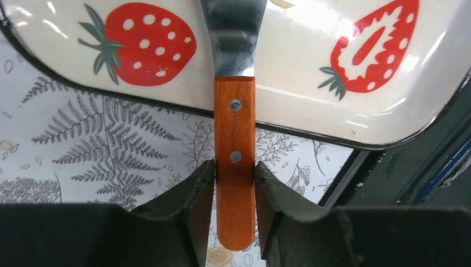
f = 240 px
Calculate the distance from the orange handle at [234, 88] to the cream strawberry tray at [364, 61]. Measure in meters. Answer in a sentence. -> The Euclidean distance from the orange handle at [234, 88] to the cream strawberry tray at [364, 61] measures 0.087 metres.
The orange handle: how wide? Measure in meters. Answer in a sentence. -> To fit around the orange handle, the fingers should spread 0.022 metres.
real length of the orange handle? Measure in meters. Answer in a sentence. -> A ruler laid along the orange handle would read about 0.106 metres.
